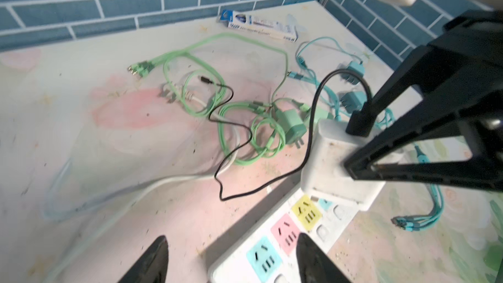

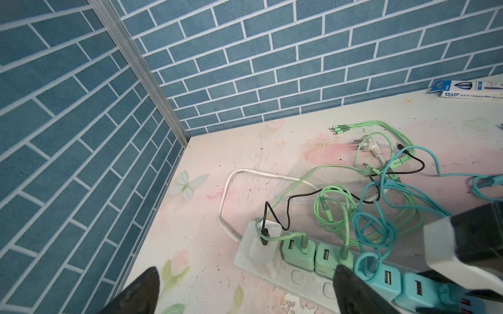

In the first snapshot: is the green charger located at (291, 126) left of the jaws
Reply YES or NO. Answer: NO
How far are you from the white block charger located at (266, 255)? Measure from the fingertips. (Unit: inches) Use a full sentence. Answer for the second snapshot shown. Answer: The distance separating the white block charger located at (266, 255) from the fingertips is 5.4 inches.
